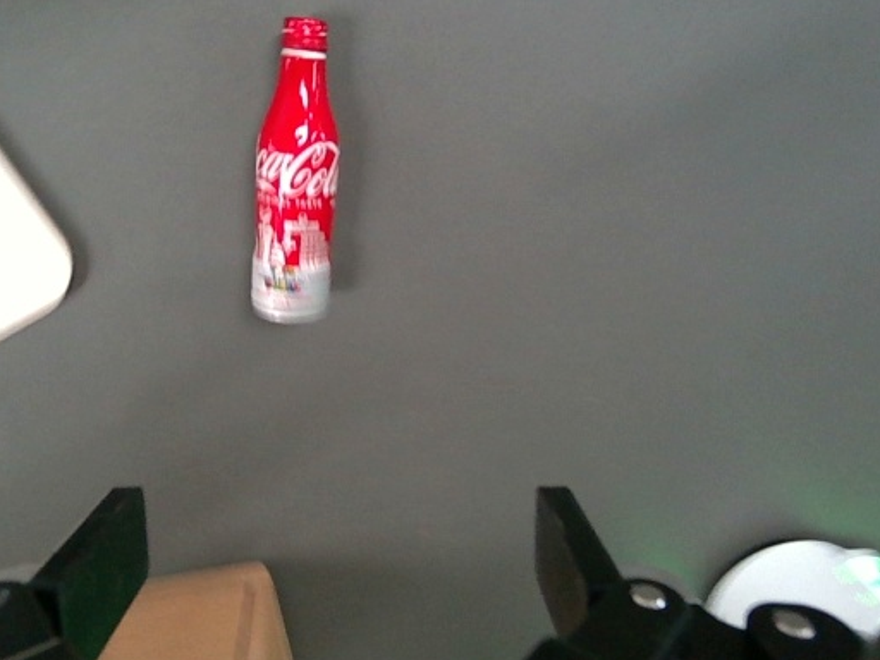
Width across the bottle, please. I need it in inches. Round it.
2
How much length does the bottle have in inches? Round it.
7
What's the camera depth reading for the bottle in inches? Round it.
15
